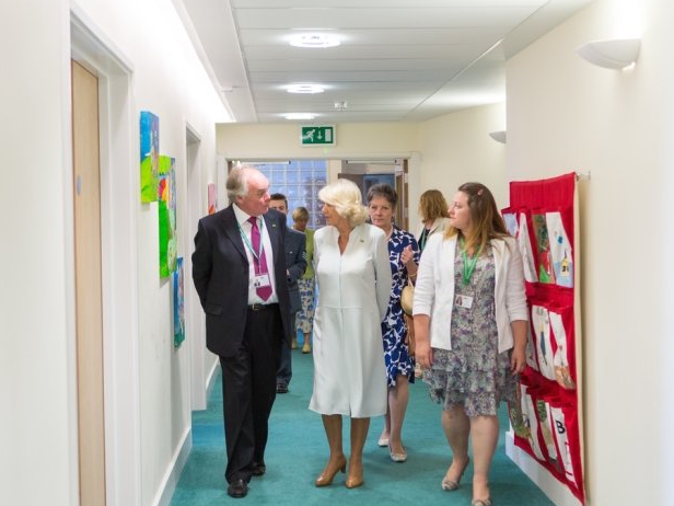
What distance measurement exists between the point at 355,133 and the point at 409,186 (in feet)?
2.86

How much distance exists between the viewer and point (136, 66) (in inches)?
132

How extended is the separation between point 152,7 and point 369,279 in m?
1.59

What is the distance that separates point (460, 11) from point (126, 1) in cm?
154

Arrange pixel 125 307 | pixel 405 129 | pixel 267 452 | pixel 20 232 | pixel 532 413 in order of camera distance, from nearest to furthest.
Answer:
pixel 20 232
pixel 125 307
pixel 532 413
pixel 267 452
pixel 405 129

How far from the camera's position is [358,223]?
162 inches

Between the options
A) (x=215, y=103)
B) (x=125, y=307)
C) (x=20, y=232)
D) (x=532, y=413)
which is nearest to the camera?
(x=20, y=232)

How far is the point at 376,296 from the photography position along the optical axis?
4158 mm

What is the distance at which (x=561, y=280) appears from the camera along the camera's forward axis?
3.64 m

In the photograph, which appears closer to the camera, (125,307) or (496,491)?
(125,307)

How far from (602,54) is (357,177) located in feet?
26.6

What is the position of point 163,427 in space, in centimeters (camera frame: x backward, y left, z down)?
(-403, 82, 82)

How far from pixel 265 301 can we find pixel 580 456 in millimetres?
1635

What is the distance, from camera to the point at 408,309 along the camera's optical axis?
14.4 ft

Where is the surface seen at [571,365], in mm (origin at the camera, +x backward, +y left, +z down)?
(-3564, -983, 470)

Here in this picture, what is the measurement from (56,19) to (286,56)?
9.89 feet

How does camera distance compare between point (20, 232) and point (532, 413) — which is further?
point (532, 413)

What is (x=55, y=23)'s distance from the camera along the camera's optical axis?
2120 mm

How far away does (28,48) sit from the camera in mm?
1890

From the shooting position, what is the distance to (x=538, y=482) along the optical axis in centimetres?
426

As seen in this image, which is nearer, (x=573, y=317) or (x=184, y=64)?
(x=573, y=317)

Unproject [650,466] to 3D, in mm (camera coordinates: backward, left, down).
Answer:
(-2945, -1086, 737)

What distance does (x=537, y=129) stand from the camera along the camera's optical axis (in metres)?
4.24
